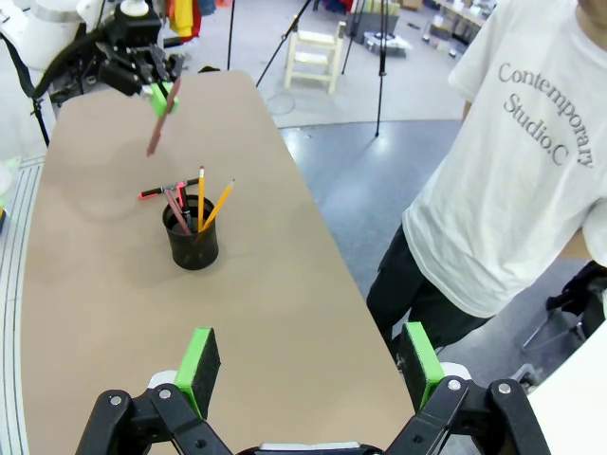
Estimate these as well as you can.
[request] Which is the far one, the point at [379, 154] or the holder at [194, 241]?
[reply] My answer is the point at [379, 154].
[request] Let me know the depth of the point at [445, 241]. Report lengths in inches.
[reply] Maybe 26.1 inches.
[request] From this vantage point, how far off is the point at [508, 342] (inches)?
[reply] Depth: 62.4 inches.
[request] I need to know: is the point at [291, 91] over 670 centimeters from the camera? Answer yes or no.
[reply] no
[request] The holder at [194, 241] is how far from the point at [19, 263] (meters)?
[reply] roughly 0.544 meters
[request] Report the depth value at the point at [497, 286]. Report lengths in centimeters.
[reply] It's about 60.6 centimeters away.
